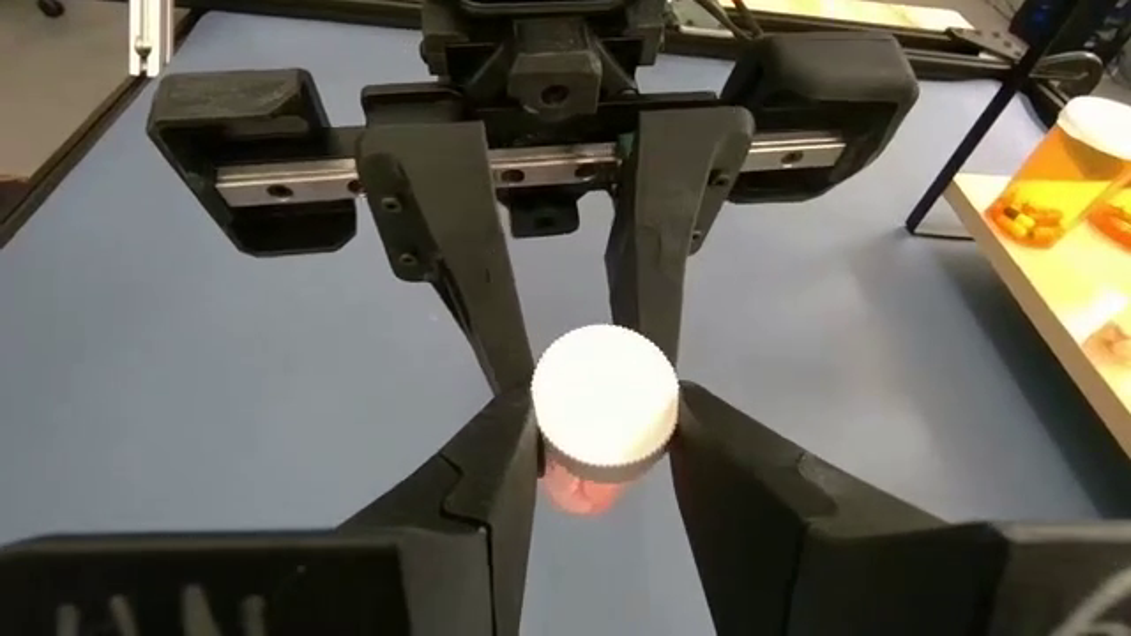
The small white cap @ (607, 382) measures 2.4 centimeters across.
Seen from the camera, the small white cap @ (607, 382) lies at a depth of 9.7 centimeters.
